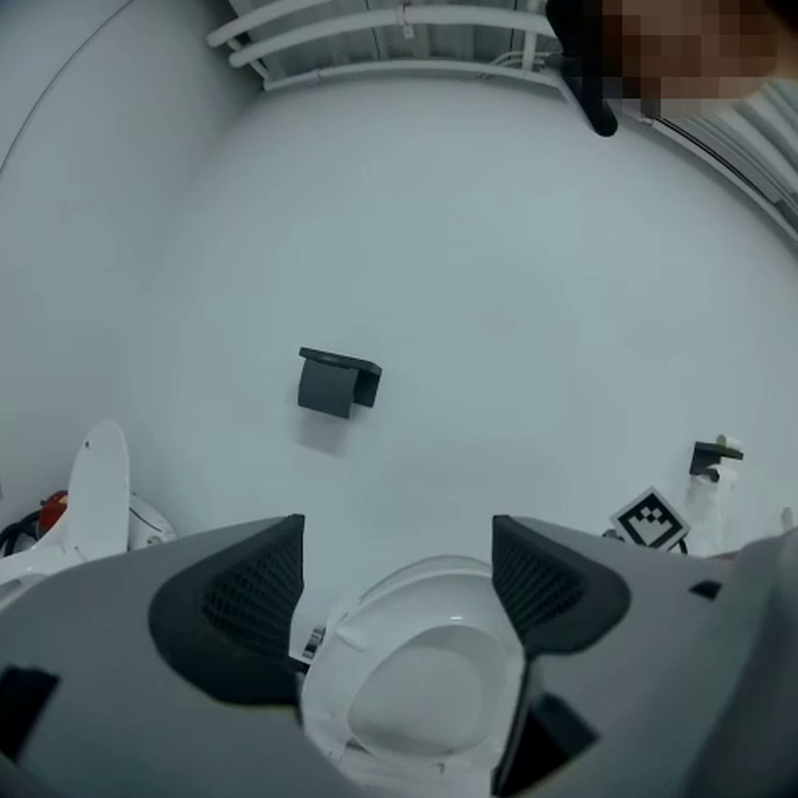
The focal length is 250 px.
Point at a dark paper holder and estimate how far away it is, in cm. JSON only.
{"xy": [338, 382], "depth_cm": 52.0}
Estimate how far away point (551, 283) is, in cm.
56.8
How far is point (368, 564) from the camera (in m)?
0.592
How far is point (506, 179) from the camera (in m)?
0.598
